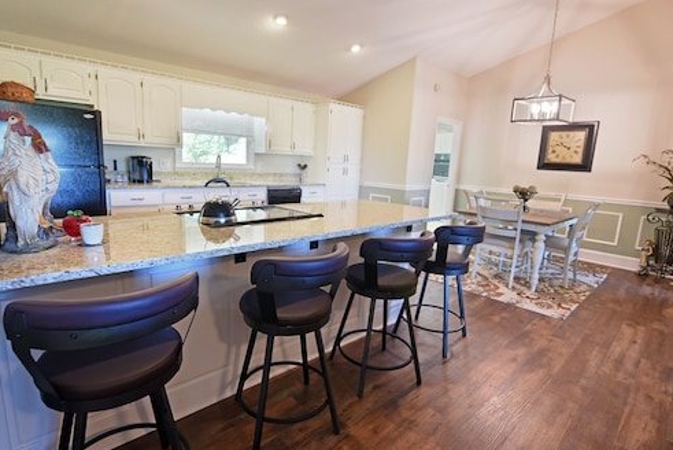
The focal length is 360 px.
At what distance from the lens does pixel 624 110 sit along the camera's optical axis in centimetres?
469

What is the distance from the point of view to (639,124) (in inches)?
181

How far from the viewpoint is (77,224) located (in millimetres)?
1392

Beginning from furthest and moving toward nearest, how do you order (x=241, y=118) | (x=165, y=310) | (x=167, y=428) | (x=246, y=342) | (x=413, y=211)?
(x=241, y=118) > (x=413, y=211) > (x=246, y=342) > (x=167, y=428) > (x=165, y=310)

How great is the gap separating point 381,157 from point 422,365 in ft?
12.2

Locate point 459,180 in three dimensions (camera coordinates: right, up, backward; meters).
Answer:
(2.09, 0.77, -6.24)

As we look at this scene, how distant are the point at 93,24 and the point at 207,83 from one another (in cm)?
122

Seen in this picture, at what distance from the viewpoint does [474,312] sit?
10.6ft

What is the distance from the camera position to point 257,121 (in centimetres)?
488

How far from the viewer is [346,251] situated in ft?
4.93

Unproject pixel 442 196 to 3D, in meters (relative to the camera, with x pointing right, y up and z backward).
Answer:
(1.97, 0.53, -6.85)

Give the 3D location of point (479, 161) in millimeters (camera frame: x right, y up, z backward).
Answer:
(2319, 1050, -5984)

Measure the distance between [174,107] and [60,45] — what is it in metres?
1.14

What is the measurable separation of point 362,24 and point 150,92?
2.41m

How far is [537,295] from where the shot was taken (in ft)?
12.1

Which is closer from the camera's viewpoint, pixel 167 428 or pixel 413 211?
pixel 167 428

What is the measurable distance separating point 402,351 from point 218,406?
125 cm

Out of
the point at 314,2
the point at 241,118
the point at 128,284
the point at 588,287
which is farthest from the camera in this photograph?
the point at 241,118

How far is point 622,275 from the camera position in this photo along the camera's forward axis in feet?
15.0

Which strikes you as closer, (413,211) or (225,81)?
(413,211)

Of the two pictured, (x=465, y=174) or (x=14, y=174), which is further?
(x=465, y=174)

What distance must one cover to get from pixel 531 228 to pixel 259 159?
3552 millimetres

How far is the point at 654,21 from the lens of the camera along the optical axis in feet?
14.4
